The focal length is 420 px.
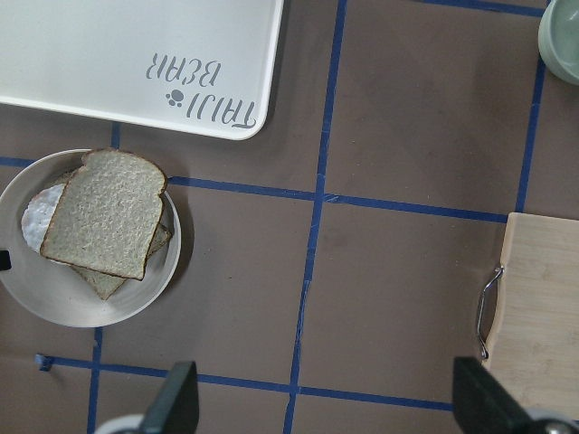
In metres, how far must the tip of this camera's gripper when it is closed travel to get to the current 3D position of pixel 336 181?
0.350

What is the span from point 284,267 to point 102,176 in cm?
22.6

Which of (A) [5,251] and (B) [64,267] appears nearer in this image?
(A) [5,251]

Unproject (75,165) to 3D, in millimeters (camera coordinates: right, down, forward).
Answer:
(-250, -60, 488)

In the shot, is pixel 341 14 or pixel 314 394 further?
pixel 314 394

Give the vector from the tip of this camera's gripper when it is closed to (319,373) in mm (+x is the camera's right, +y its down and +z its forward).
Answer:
(23, 134, 353)

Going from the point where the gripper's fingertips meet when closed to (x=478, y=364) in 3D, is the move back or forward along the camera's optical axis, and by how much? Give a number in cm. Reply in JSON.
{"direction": "back", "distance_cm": 2.3}

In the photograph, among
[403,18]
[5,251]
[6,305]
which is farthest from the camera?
[6,305]

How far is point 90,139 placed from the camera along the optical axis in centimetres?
49.4

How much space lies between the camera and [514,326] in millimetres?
488

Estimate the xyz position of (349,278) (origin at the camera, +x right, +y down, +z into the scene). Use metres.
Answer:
(0.070, 0.074, 0.503)

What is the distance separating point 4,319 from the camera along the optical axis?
514 millimetres

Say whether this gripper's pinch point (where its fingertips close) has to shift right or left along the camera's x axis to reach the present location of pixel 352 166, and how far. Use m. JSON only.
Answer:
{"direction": "right", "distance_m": 0.059}

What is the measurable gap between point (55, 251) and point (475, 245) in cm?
47.4

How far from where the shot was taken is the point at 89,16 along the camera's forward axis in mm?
479

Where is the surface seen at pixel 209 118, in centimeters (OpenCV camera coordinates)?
(-9.5, -11.4, 48.7)

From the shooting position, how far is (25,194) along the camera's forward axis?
19.20 inches

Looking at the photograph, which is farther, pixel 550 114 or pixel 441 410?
pixel 441 410

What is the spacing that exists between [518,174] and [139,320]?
48.2cm

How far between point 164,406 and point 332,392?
0.440 m

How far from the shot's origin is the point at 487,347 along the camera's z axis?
496 millimetres

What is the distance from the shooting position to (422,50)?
0.479 metres

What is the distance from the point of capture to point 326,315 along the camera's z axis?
1.663ft

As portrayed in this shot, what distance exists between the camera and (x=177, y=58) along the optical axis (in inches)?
18.96

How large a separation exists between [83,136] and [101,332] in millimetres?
236

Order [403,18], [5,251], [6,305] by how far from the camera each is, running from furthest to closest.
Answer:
[6,305] > [403,18] > [5,251]

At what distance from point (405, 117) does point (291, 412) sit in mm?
382
